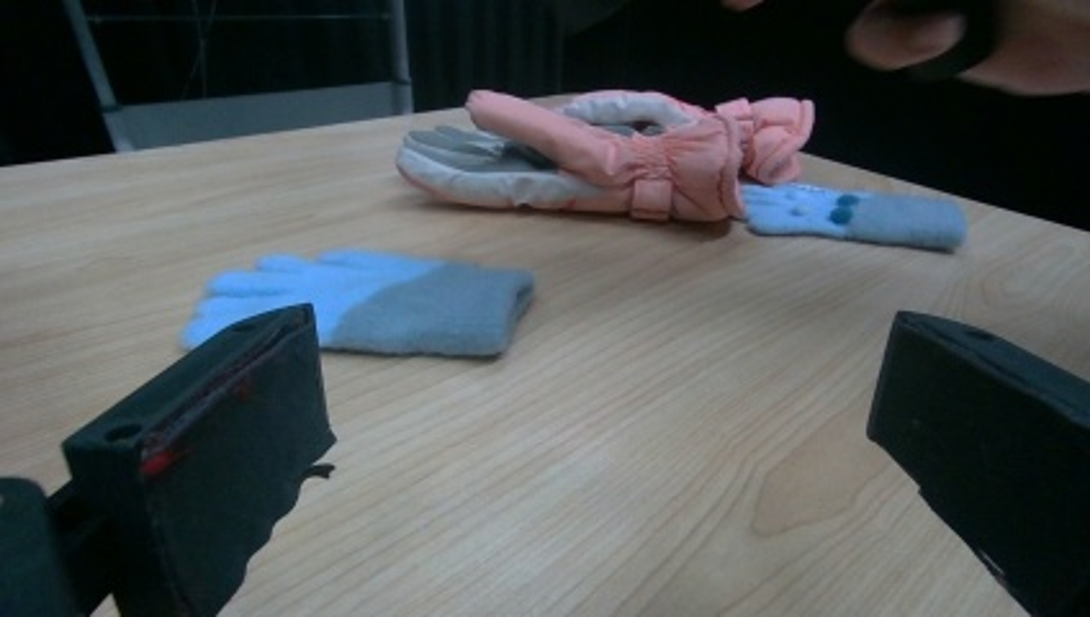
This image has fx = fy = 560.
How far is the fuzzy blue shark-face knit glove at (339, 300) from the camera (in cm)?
23.6
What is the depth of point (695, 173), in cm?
29.8
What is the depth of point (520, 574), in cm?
13.9
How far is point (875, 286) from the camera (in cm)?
27.5
